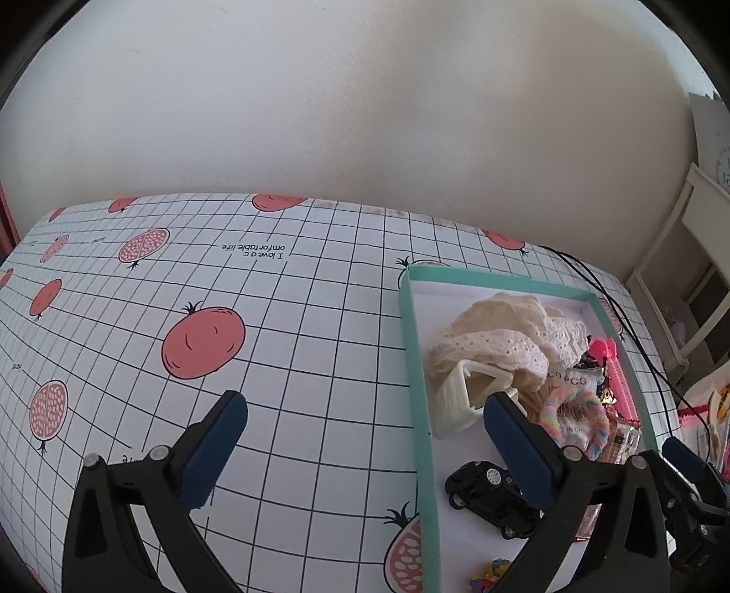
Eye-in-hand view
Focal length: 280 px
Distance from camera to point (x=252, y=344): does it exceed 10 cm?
yes
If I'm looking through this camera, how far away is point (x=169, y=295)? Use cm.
20.4 cm
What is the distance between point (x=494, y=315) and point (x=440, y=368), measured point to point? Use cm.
4.8 cm
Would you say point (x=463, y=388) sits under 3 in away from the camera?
no
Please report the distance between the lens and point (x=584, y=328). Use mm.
147 mm
